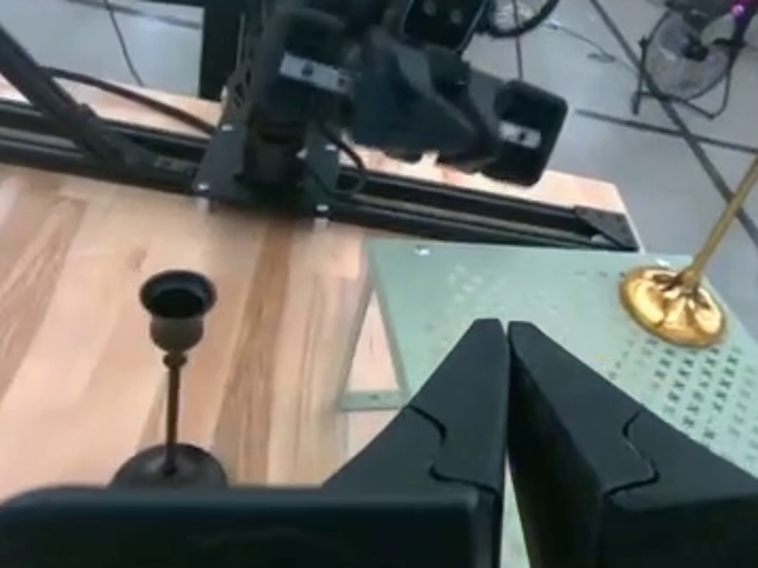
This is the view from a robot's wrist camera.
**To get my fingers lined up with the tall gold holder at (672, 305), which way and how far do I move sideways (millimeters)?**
124 right

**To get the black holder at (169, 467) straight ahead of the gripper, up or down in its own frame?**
down

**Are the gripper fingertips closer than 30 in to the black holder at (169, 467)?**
Yes.

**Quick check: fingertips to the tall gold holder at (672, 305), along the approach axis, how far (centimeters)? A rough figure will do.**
27

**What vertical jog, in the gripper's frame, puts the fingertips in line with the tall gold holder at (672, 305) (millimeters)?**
128 down

